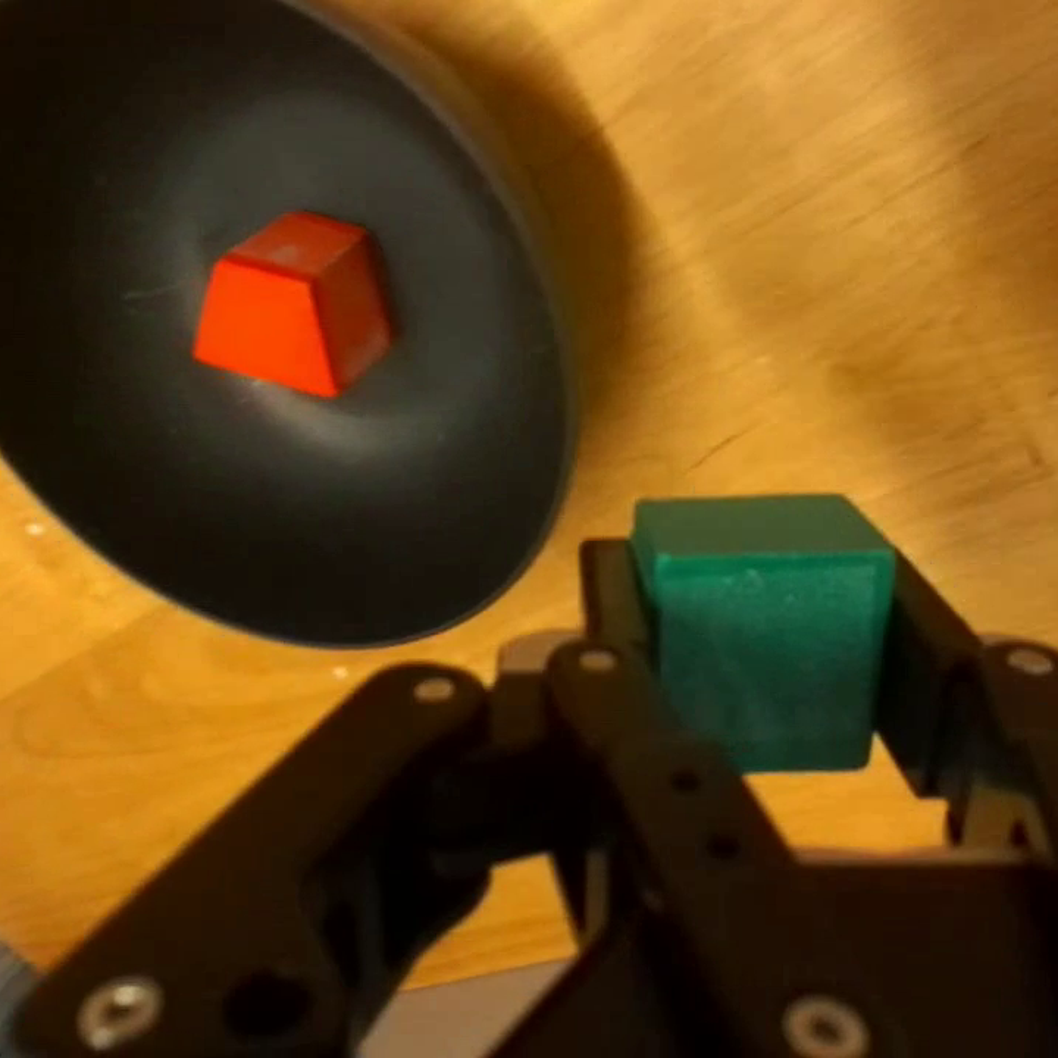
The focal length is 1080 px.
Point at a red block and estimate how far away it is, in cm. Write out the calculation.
Location: (284, 309)
Endpoints: (278, 385), (326, 218)
Apparent size = √((326 − 278)² + (385 − 218)²) = 174 px
Physical size ≈ 4.5 cm
Depth = focal length × physical size ÷ apparent size = 1080 × 4.5 ÷ 174 = 27.9 cm
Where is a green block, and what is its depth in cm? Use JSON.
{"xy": [767, 663], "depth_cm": 14.6}
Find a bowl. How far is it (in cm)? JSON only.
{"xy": [56, 190], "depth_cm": 27.7}
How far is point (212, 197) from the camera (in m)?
0.29
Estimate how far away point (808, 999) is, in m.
0.07
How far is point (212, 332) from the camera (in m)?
0.27
